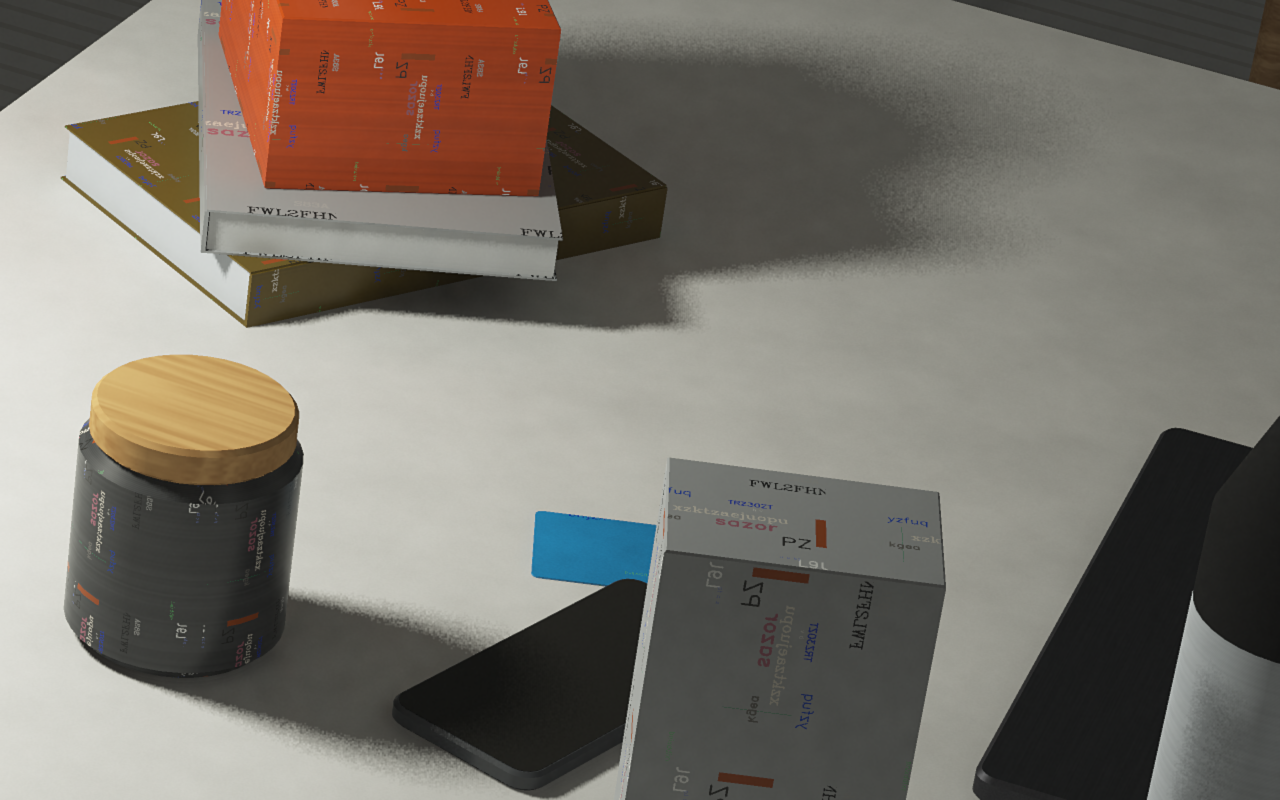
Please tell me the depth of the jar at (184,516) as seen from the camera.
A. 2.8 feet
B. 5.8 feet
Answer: B
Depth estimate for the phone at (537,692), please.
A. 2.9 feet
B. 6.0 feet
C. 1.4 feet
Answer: B
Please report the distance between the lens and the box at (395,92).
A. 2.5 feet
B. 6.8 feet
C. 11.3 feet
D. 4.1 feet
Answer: B
